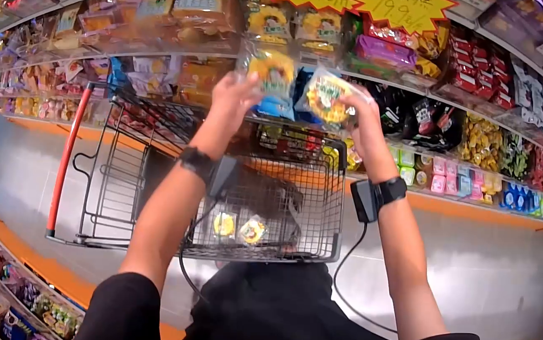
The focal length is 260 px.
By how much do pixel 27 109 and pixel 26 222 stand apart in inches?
39.19

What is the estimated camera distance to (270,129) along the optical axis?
938 millimetres

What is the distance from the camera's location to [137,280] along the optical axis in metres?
0.25

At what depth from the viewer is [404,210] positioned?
36.4cm

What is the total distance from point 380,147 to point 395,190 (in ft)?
0.24

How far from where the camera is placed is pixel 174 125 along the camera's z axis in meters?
0.90

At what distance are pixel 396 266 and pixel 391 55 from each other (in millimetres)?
413

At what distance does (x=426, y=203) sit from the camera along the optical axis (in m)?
1.27

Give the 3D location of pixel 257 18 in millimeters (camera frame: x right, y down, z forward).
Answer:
(-20, -330, 494)

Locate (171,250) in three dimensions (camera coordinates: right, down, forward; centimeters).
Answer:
(-14.4, 11.9, 34.4)

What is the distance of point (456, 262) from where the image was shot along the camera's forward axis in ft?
4.37

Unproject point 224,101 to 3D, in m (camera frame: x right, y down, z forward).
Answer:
(-0.078, -0.115, 0.419)

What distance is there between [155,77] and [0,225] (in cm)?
224.9

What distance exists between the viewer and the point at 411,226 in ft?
1.17

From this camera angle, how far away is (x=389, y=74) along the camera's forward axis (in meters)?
0.55

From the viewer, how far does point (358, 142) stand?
42.9cm
